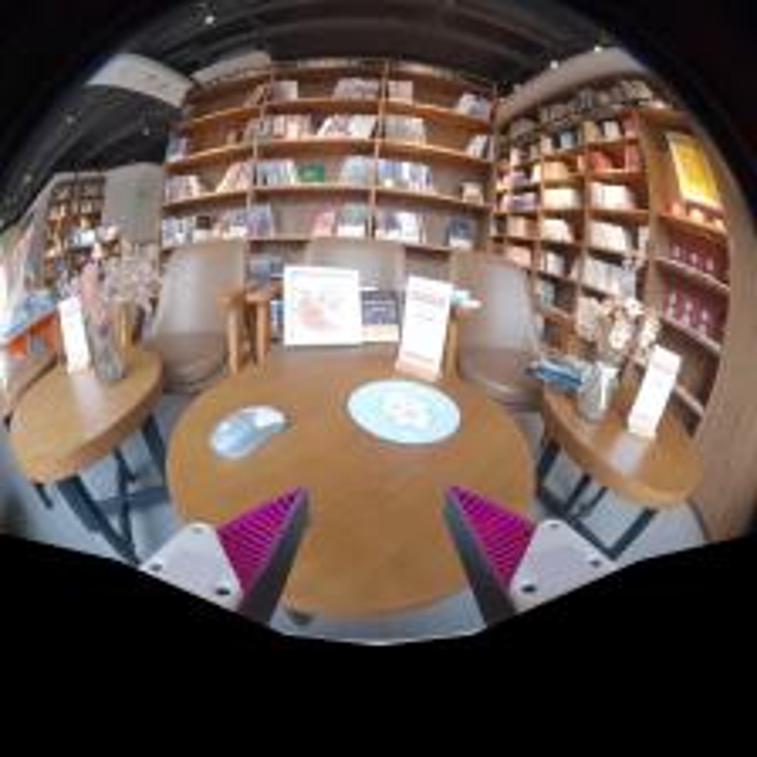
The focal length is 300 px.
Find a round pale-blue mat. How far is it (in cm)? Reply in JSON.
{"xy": [403, 413], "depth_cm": 51.3}
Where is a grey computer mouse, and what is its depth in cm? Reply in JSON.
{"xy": [248, 430], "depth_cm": 37.8}
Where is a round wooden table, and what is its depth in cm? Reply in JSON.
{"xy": [356, 508], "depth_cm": 32.1}
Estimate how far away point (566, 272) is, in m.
2.477
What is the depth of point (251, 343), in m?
1.407
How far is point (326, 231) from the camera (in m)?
2.006
